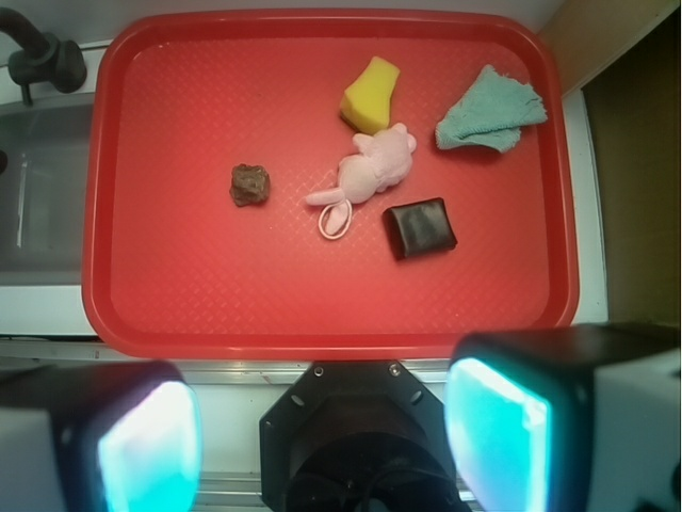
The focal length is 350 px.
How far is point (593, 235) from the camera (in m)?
0.31
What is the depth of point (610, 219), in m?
0.30
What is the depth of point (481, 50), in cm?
31.3
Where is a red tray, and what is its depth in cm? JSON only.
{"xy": [193, 289], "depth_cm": 29.2}
